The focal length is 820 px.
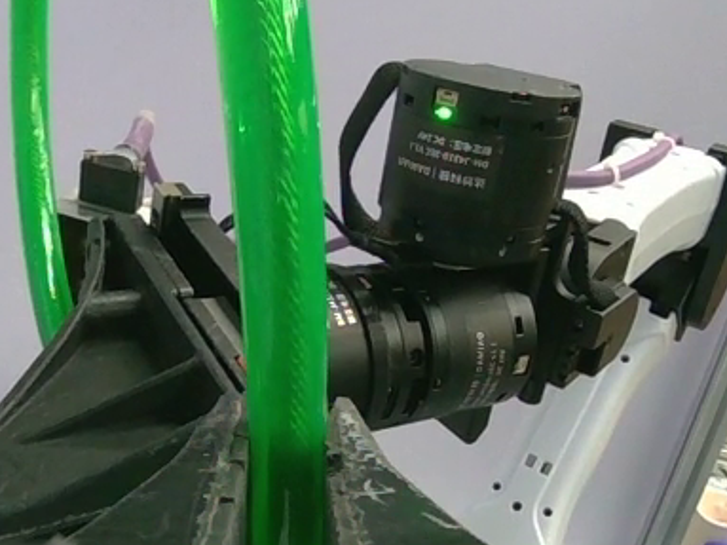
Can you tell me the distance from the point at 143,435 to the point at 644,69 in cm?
68.4

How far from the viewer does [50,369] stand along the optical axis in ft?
0.670

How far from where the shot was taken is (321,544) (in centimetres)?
11.8

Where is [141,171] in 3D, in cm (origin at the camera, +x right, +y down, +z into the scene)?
(-7.9, -3.6, 28.7)

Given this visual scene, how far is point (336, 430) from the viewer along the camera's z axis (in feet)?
0.401

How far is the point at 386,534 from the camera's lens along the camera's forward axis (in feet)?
0.274

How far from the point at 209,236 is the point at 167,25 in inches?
21.96

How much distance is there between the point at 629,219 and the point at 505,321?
13.4cm

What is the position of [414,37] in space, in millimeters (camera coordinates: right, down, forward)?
(44, -211, 753)

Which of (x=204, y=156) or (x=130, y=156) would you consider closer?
(x=130, y=156)

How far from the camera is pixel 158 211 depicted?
25.4 cm

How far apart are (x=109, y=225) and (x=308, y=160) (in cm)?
15.5

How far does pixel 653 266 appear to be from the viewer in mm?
525

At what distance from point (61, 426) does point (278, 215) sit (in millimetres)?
110

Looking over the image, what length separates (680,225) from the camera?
465 mm

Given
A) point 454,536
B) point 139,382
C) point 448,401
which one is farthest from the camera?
point 448,401

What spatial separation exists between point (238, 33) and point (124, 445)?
0.120 m

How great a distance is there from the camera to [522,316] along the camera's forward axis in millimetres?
287

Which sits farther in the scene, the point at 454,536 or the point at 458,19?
the point at 458,19

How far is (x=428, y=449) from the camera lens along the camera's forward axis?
32.91 inches

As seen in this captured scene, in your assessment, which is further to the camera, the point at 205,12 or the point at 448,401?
the point at 205,12

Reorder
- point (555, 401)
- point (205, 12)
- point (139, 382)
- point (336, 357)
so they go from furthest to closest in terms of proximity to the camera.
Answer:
point (205, 12)
point (555, 401)
point (336, 357)
point (139, 382)

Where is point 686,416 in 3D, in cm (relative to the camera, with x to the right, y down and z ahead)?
(31.7, 14.4, 82.8)
